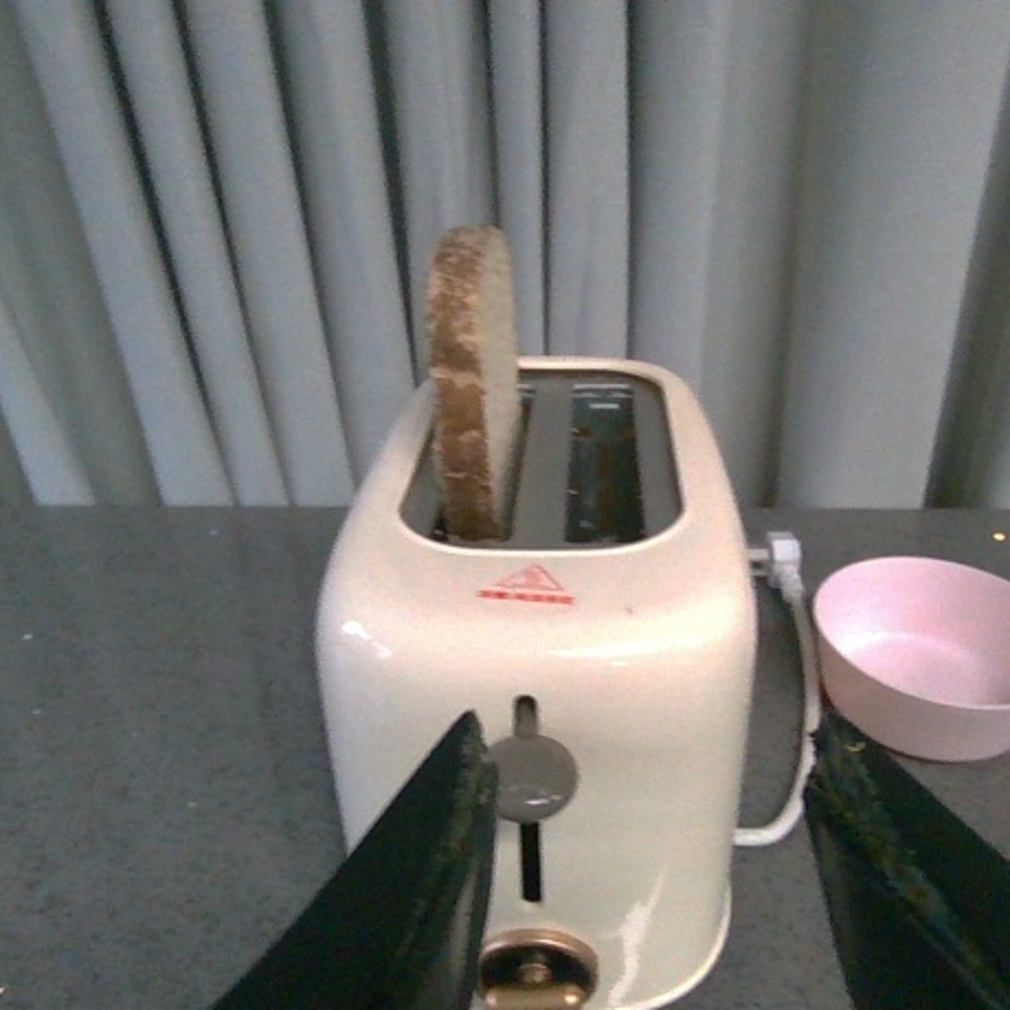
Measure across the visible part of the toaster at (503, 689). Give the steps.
True size: about 11.7 cm
Edge pixels: (321, 689), (749, 689)
Size in the image = 749 - 321 = 428 px
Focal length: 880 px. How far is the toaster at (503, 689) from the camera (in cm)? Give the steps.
Distance = focal length * true size / size in the image = 880 * 11.7 / 428 = 24.1 cm
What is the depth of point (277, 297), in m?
0.529
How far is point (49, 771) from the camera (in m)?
0.398
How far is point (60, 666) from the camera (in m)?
0.464
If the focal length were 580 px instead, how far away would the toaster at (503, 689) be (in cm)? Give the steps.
Distance = focal length * true size / size in the image = 580 * 11.7 / 428 = 15.9 cm
